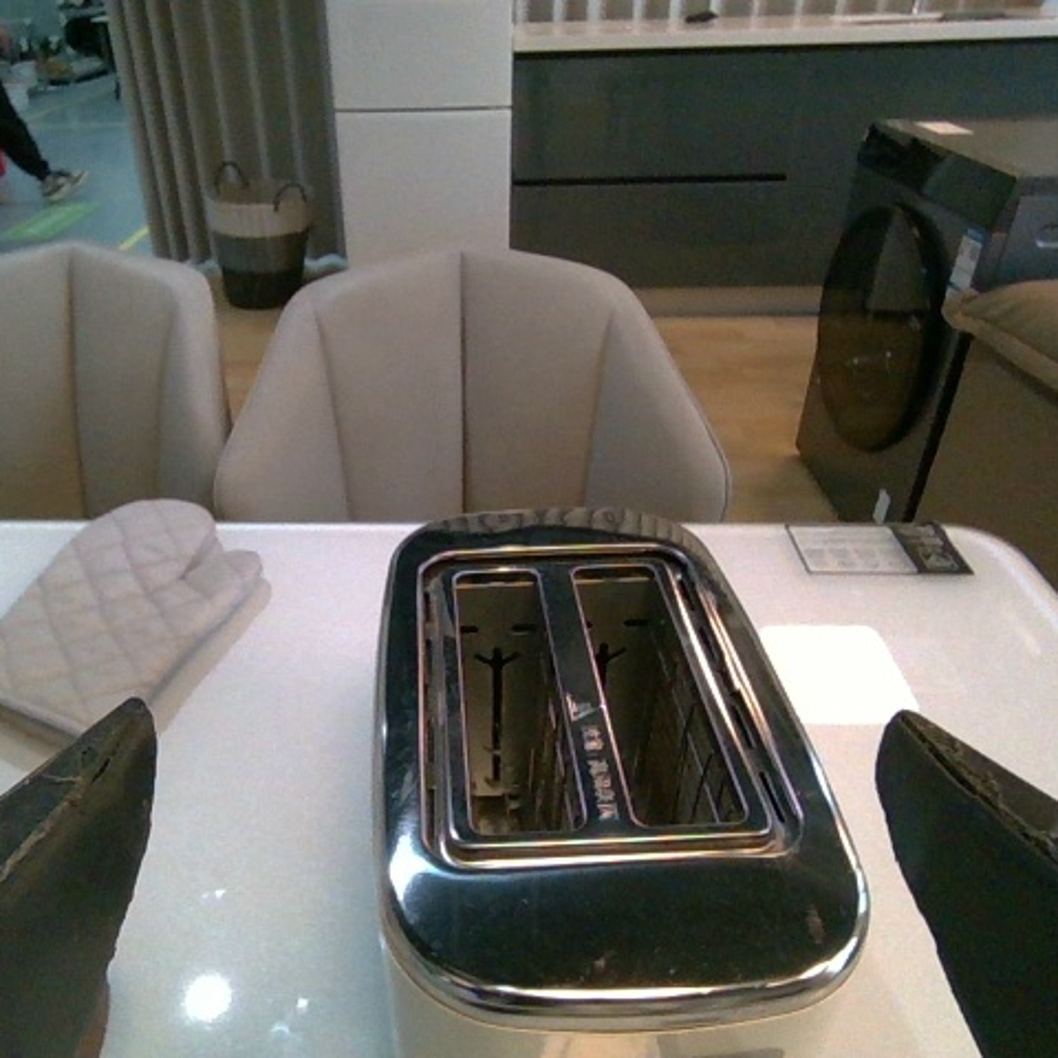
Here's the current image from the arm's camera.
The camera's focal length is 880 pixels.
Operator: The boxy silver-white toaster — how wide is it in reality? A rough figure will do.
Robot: Around 151 mm
